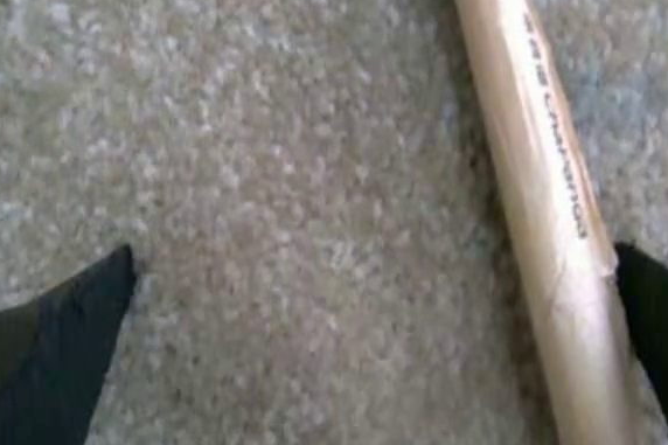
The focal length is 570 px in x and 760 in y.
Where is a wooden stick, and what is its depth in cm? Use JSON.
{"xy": [561, 242], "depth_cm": 11.4}
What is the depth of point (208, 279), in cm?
13.1
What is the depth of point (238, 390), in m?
0.13
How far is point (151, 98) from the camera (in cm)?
13.5
